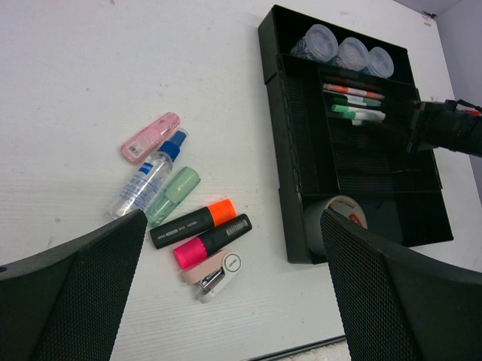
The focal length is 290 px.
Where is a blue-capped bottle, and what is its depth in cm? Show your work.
Location: (138, 193)
Edges: (140, 168), (161, 183)
Apparent size = sqrt((161 - 140)^2 + (183 - 168)^2) = 26 px
Physical size ≈ 2.9 cm
Distance from the camera = focal length * physical size / apparent size = 290 * 2.9 / 26 = 32.3 cm
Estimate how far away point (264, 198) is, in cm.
41.4
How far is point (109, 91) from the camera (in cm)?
35.1
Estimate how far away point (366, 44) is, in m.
0.543
